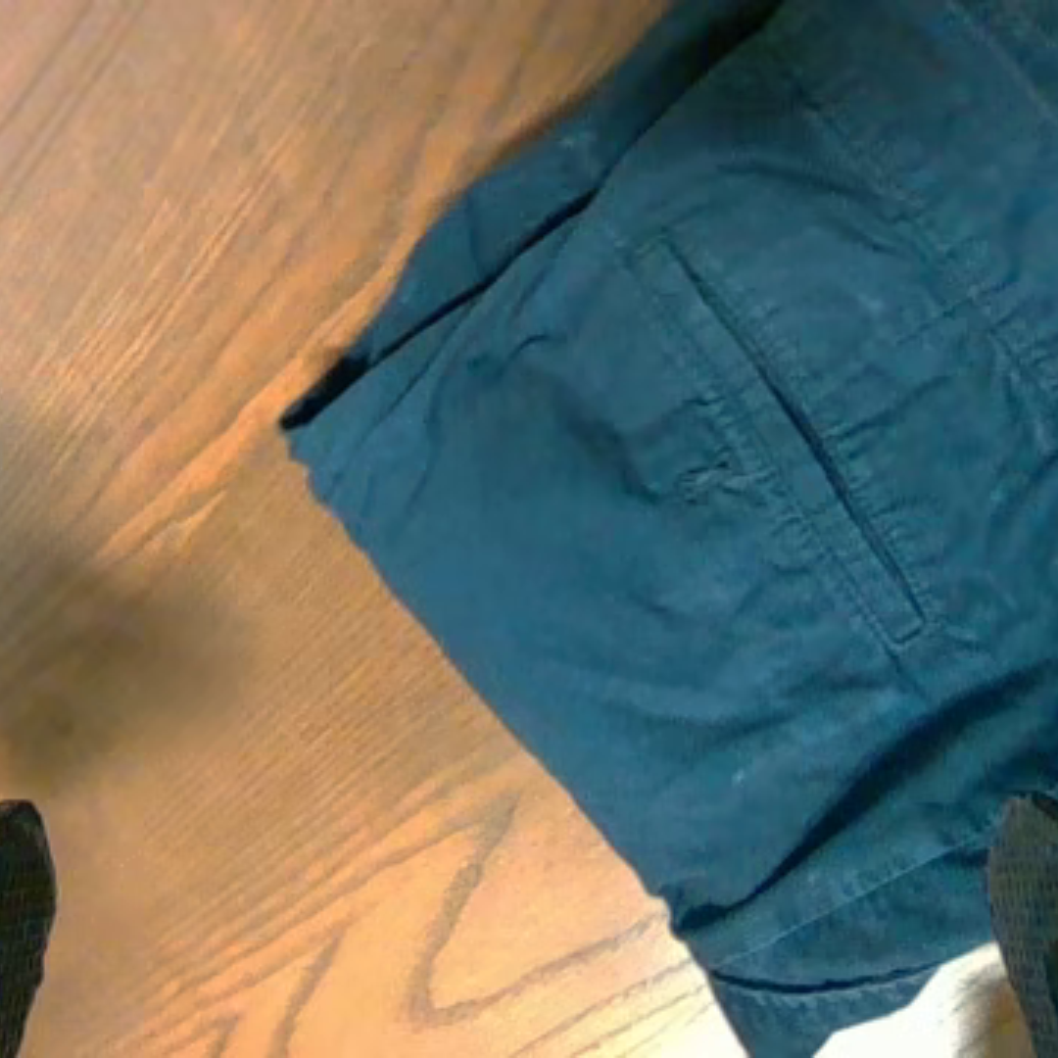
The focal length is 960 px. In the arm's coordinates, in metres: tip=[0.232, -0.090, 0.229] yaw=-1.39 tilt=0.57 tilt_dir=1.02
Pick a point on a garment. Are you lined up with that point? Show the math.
Garment: at (883, 471)
Going straight down, the gripper lands at: (811, 613)
Error right in the picture ~ 0.017 m
Error up in the picture ~ 0.040 m
Picture right, in the arm's axes = (cos(yaw), sin(yaw)) = (cos(-1.39), sin(-1.39)) = (0.180, -0.984)
Picture up, in the arm's axes = (-sin(yaw), cos(yaw)) = (0.984, 0.180)
Move = error right * picture right + error up * picture up = 0.017 * (0.180, -0.984) + 0.040 * (0.984, 0.180) = (0.042, -0.010) m
Target = tip + move = (0.232, -0.090) + (0.042, -0.010) = (0.274, -0.100) m
Distance to move = sqrt(0.042**2 + (-0.010)**2) = 0.043 m
Lined up (within 0.02 m)? 0.043 >= 0.02, so no
